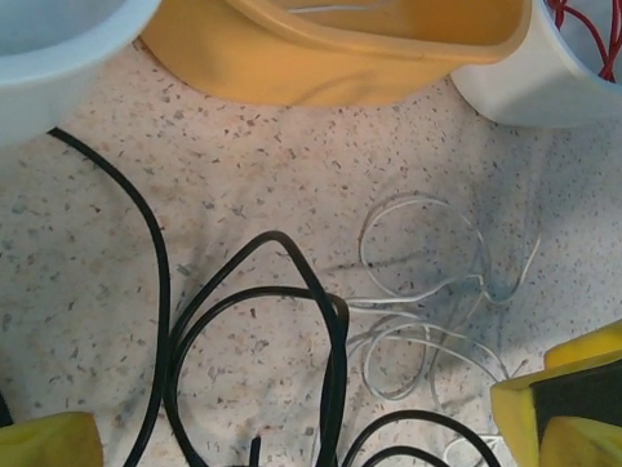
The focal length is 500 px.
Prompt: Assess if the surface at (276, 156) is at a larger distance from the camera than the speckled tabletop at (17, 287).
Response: yes

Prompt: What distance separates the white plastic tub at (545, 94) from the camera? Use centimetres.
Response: around 24.5 centimeters

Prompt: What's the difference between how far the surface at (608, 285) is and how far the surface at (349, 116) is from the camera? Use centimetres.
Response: around 8.1 centimeters

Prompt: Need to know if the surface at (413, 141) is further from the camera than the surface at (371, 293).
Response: yes

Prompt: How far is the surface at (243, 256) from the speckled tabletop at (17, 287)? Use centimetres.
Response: around 7.1 centimeters

